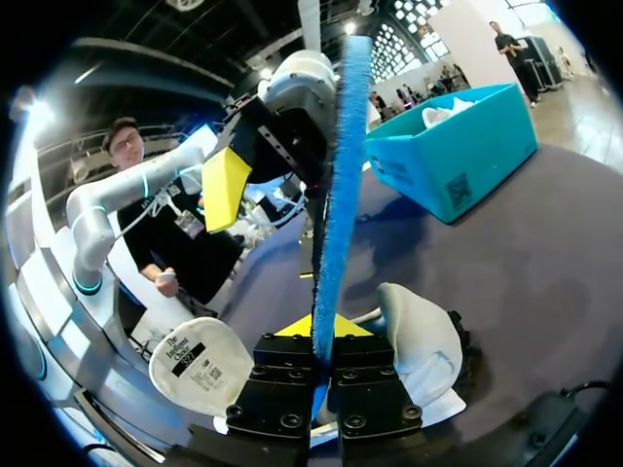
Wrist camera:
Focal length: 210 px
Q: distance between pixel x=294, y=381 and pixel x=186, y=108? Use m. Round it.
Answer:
Looks like 6.94 m.
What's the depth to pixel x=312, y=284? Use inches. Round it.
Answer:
Maybe 15 in.
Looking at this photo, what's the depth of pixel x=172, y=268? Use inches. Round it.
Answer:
That's 28 in.
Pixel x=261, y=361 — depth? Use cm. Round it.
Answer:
Somewhere near 7 cm.
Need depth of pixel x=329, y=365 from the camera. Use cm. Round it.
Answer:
Looks like 8 cm.
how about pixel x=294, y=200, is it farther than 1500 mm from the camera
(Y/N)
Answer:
Y.
